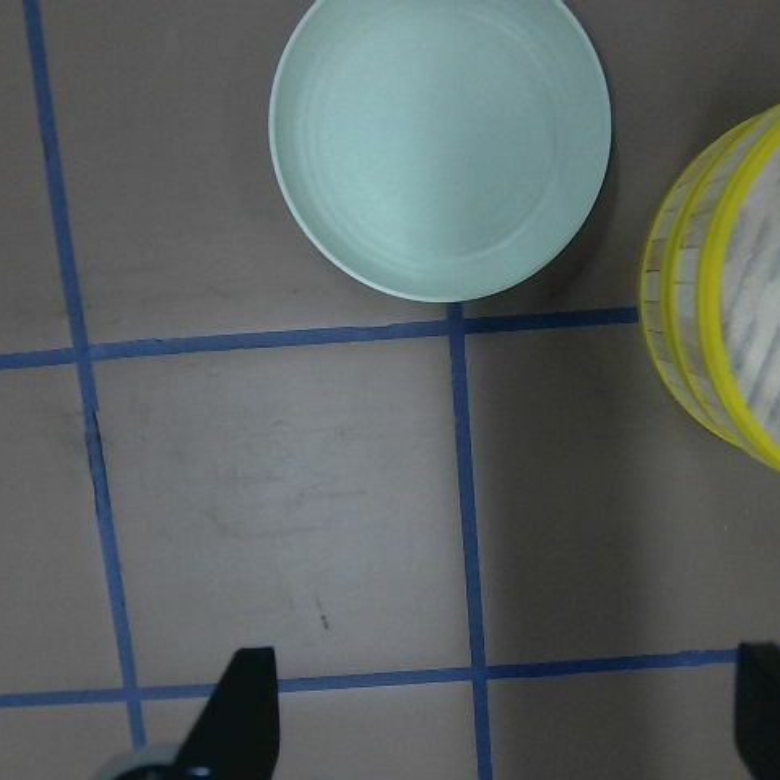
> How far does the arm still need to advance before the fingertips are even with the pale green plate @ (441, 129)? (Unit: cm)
About 31.8 centimetres, forward only.
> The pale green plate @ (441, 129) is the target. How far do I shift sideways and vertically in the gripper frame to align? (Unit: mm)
Move 14 millimetres left and 185 millimetres up.
